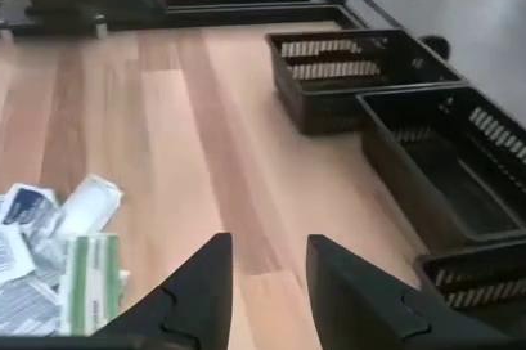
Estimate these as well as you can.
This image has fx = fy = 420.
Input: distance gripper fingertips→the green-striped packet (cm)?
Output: 17.6 centimeters
